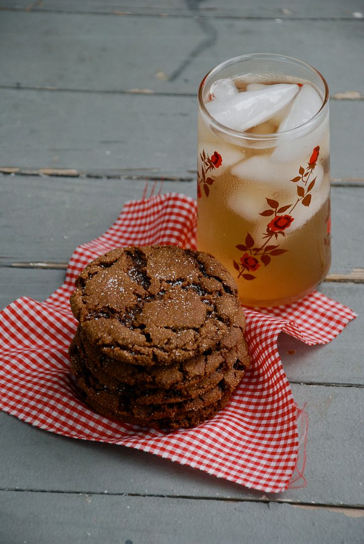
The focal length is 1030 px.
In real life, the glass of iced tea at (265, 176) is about 13.4 cm long.
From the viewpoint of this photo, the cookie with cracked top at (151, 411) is 52.1 cm away.
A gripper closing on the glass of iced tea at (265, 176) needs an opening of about 7.0 cm.
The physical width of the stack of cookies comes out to 9.1 cm.
